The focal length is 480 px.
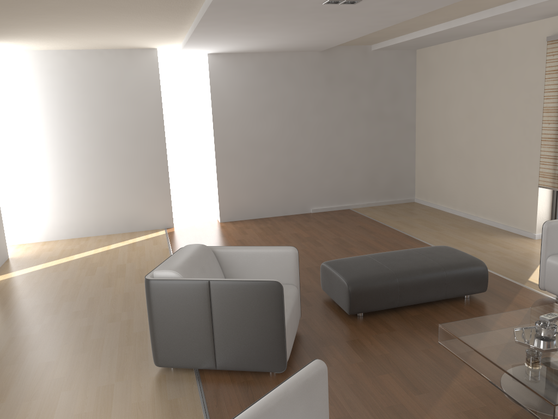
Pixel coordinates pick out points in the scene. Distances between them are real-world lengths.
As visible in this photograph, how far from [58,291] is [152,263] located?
1.08 meters

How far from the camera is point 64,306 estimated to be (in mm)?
4435

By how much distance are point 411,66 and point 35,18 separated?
18.4 ft

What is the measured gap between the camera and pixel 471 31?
610 centimetres

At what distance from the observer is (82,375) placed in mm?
3226

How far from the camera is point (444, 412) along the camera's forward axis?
104 inches

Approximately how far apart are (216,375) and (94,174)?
461 centimetres

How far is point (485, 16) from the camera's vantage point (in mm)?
5114

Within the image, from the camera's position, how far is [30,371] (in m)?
3.31

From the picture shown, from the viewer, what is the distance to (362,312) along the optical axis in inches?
151

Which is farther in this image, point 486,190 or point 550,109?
point 486,190

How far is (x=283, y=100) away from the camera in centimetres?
741

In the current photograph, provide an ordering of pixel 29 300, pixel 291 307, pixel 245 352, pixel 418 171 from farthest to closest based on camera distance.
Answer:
pixel 418 171, pixel 29 300, pixel 291 307, pixel 245 352

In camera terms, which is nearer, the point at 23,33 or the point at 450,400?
the point at 450,400

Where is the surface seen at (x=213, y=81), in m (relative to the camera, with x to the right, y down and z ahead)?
(-0.96, -1.88, 7.08)

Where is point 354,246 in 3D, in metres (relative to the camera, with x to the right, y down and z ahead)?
(0.92, 0.45, 5.88)

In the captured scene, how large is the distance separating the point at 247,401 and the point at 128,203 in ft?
15.9

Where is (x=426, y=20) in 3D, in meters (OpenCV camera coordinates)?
(1.70, -2.18, 5.58)

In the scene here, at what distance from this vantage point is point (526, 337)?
2.82m

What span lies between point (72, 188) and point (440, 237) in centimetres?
504

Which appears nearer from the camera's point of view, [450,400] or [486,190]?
[450,400]

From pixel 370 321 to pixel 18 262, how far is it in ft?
14.6

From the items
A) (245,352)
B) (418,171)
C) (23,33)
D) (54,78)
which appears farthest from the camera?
(418,171)
